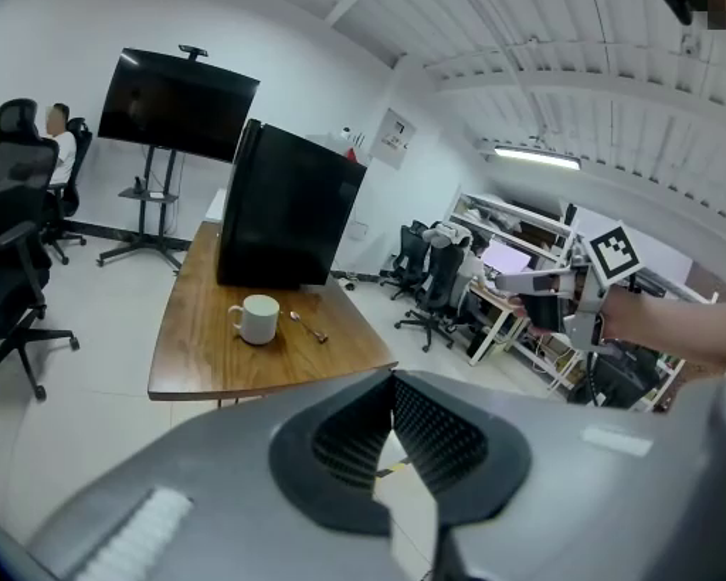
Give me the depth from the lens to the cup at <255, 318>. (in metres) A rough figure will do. 0.4 metres
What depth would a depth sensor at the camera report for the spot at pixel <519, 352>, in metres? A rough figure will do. 2.6 metres
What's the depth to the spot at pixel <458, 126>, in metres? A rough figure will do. 2.5 metres
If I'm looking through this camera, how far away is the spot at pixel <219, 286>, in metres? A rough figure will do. 0.6 metres
